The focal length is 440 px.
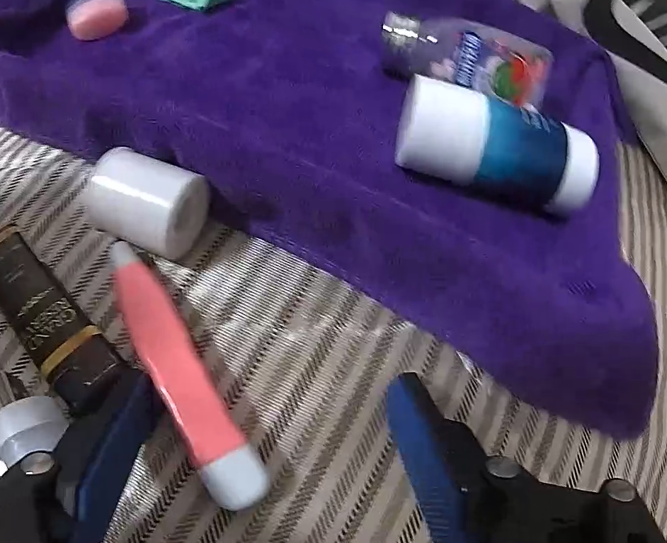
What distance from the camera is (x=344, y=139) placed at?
171 millimetres

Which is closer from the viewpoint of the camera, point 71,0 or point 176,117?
point 176,117

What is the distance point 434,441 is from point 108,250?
119mm

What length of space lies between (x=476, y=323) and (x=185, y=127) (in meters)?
0.103

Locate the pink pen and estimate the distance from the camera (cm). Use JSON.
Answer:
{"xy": [184, 371], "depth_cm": 11.0}

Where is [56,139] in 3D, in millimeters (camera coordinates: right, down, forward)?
(-112, -55, 147)

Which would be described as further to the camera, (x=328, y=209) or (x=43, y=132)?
(x=43, y=132)

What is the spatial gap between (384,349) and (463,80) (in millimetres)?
127

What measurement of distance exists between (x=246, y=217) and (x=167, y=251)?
2.8 centimetres

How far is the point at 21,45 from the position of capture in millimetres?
181

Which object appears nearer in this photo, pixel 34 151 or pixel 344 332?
pixel 344 332

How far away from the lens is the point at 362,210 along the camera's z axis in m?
0.114

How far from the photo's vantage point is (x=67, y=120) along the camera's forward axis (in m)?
0.136

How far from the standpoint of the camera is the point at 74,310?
0.364 ft

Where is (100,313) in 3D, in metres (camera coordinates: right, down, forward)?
(-0.074, 0.014, 0.124)

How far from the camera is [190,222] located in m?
0.129

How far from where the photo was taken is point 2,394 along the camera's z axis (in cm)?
9.0

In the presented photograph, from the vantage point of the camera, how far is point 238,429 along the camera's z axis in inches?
4.22
